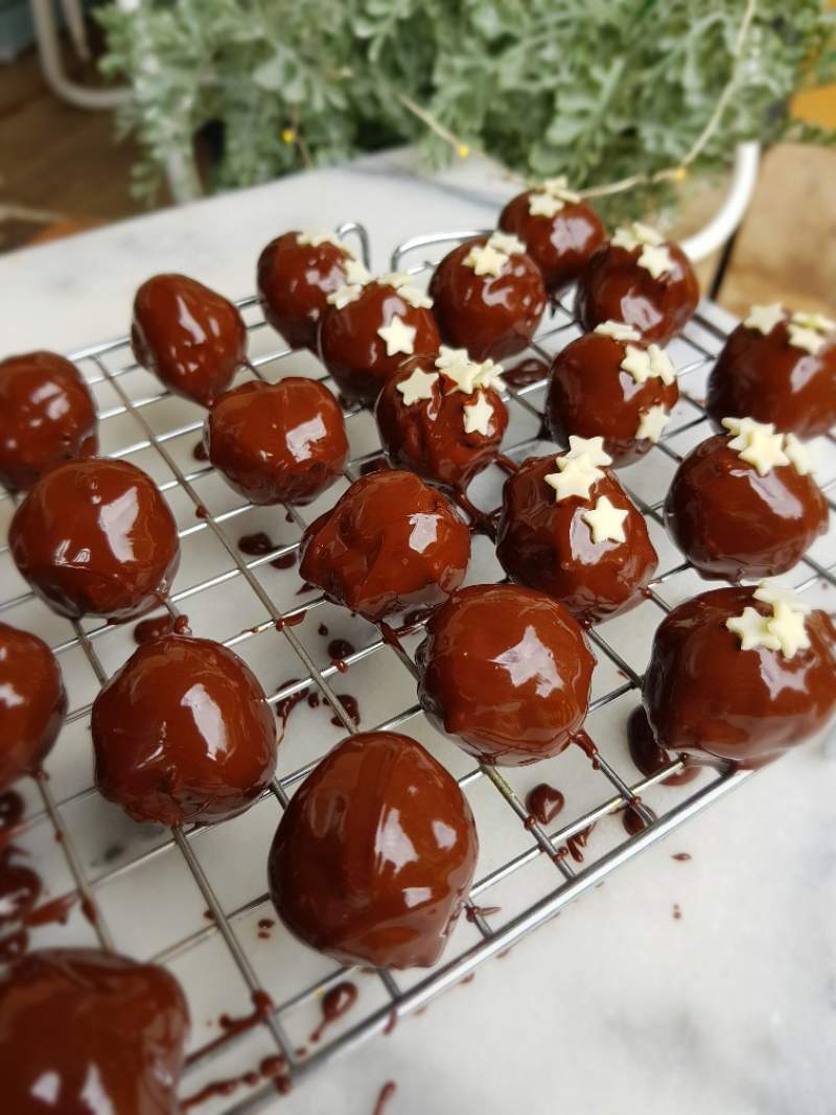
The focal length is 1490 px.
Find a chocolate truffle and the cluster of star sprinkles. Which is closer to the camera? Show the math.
Chocolate truffle: pixel (374, 854), depth ≈ 24.7 cm
Cluster of star sprinkles: pixel (461, 381), depth ≈ 31.3 cm
Compare the depths: 24.7 < 31.3
Answer: chocolate truffle
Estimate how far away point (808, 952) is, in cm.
28.2
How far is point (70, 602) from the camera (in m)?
0.29
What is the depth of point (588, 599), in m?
0.30
